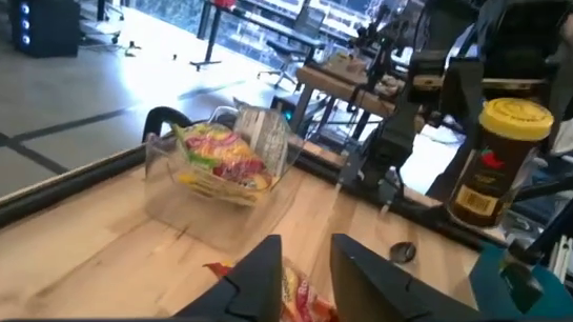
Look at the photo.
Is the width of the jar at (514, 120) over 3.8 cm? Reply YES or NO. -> YES
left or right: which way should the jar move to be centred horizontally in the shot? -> Left
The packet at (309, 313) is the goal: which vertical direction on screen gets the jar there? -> Down
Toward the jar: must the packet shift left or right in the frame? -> Right
